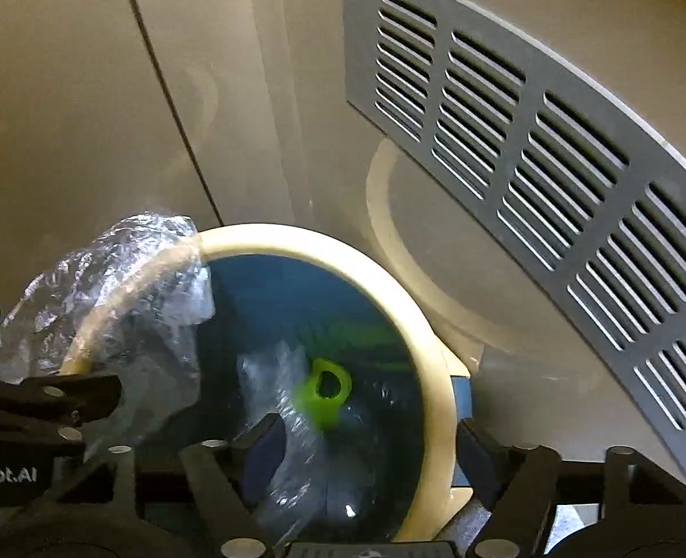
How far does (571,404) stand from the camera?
179 millimetres

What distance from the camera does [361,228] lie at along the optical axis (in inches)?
12.54

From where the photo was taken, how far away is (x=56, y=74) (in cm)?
17.7

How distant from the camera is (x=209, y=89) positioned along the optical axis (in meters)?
0.265

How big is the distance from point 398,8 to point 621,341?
6.06 inches

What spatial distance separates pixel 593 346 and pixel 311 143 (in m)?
0.243

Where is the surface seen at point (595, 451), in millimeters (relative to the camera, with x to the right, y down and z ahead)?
(127, 85, 176)

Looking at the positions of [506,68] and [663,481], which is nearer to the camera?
[663,481]

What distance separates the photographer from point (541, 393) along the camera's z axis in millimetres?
202

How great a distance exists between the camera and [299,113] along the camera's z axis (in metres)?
0.302

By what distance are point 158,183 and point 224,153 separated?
5.6cm

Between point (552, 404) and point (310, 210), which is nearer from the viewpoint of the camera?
point (552, 404)

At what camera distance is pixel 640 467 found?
70 millimetres

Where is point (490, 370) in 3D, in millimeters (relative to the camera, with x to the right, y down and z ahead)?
(90, 55, 246)

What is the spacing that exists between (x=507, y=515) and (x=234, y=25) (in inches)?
11.50

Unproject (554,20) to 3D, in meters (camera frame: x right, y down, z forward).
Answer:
(0.056, -0.074, 0.093)

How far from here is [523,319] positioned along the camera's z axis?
188 mm

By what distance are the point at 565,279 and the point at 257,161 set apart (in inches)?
10.42

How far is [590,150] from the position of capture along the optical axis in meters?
0.108

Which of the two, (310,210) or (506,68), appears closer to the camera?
(506,68)

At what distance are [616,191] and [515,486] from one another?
0.090 metres

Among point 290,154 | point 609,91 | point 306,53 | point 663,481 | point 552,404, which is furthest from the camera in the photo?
point 290,154

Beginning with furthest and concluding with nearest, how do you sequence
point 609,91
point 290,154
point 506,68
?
point 290,154 → point 506,68 → point 609,91
